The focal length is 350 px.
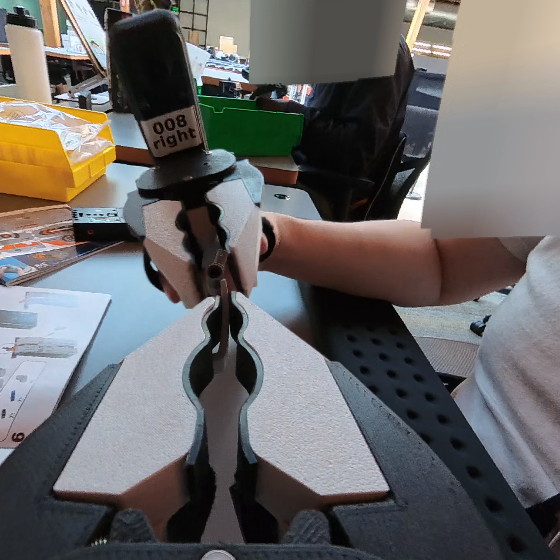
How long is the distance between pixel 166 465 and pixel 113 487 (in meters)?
0.01

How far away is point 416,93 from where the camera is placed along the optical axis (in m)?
1.44

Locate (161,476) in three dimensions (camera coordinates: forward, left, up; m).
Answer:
(0.060, 0.023, -0.038)

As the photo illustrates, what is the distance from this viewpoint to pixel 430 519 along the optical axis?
0.06 m

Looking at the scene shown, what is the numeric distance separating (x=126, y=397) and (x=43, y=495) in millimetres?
26

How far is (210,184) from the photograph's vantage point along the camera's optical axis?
0.24m

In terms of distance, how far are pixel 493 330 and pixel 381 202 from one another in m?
1.09

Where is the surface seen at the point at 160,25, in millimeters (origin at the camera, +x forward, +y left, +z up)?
(214, 70, 143)

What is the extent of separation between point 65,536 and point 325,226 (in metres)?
0.35

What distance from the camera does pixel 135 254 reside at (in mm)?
428

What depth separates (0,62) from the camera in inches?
99.45

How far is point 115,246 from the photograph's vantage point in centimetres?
43.7

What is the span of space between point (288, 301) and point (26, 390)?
0.27 m

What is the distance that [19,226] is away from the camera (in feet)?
1.39

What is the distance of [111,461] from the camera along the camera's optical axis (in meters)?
0.06

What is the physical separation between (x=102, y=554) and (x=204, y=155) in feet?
0.86

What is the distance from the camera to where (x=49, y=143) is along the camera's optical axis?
47.4cm

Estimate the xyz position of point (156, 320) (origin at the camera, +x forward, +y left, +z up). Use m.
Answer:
(0.325, 0.122, -0.040)
